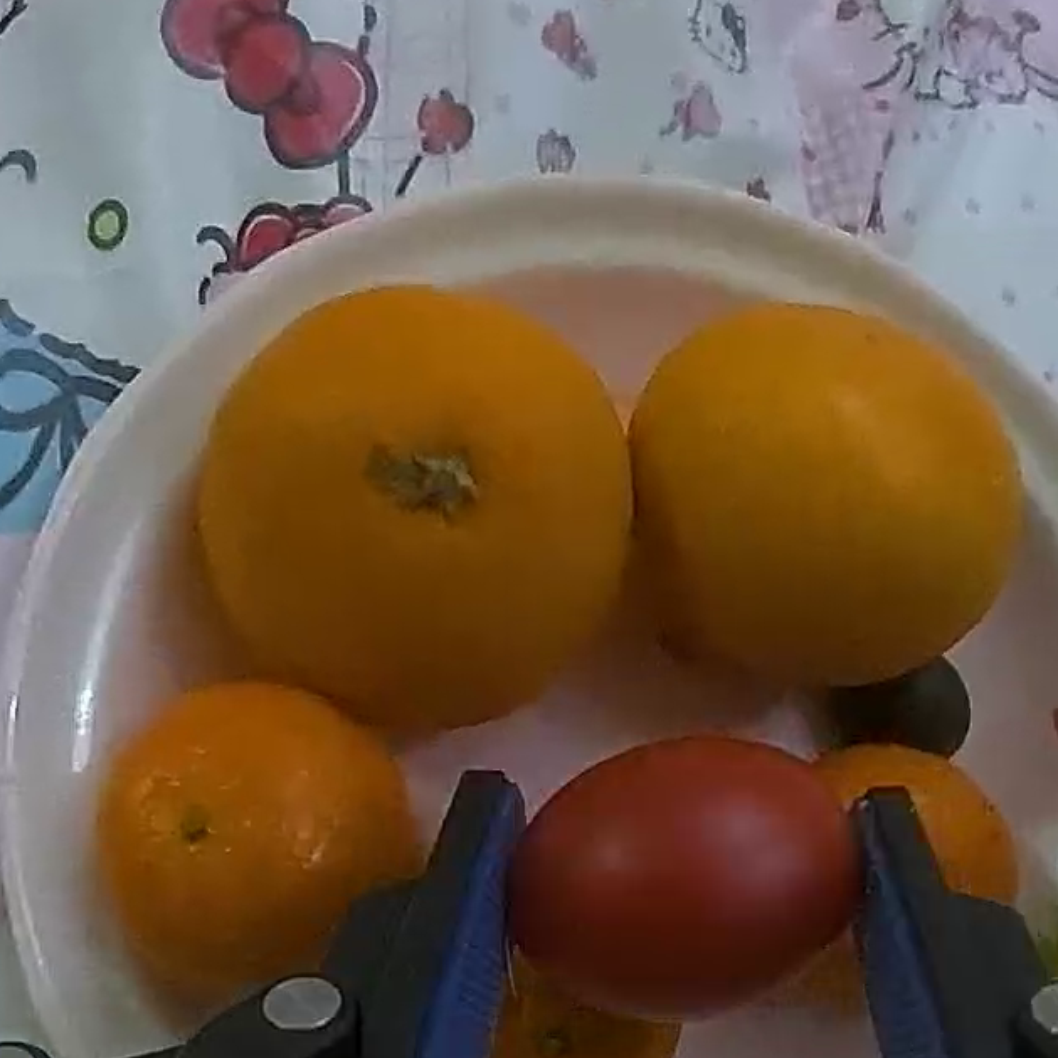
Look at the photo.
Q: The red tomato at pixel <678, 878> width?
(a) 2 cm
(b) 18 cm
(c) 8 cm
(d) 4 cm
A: d
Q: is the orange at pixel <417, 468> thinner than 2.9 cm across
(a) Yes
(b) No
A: b
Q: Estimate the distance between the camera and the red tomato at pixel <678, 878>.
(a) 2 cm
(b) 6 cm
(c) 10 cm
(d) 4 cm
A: c
